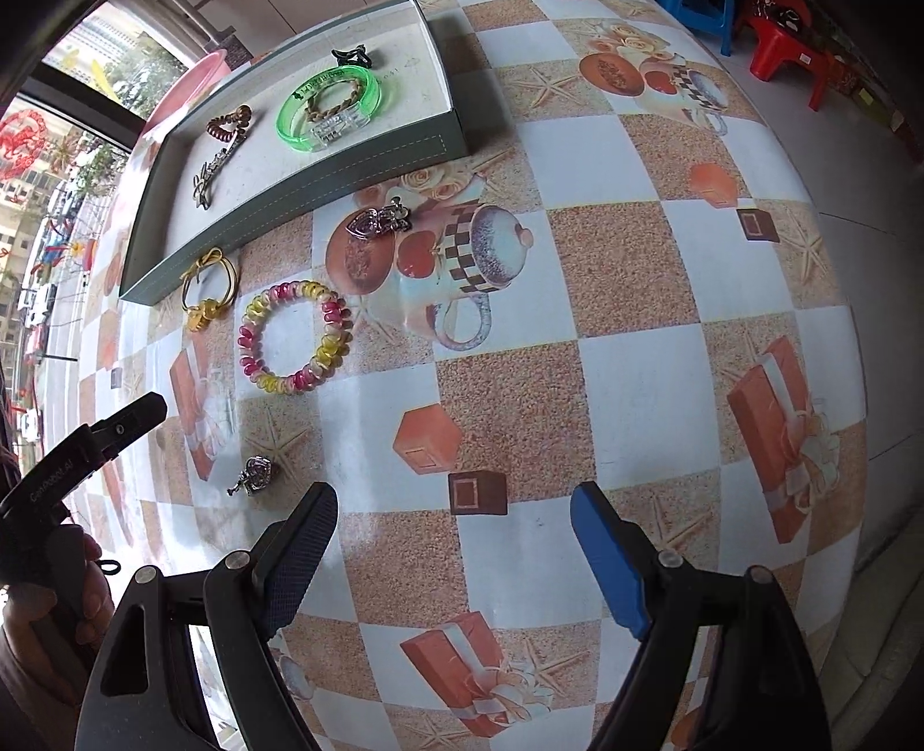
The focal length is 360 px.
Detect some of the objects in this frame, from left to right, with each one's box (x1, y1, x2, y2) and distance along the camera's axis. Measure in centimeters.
gold hair tie: [181, 247, 239, 332]; 19.1 cm
silver hair clip: [193, 128, 247, 210]; 19.7 cm
silver hair clip: [227, 456, 273, 496]; 17.3 cm
colorful beaded bracelet: [237, 281, 350, 394]; 16.6 cm
green plastic bracelet: [276, 65, 381, 151]; 18.4 cm
silver hair clip: [346, 196, 412, 240]; 16.5 cm

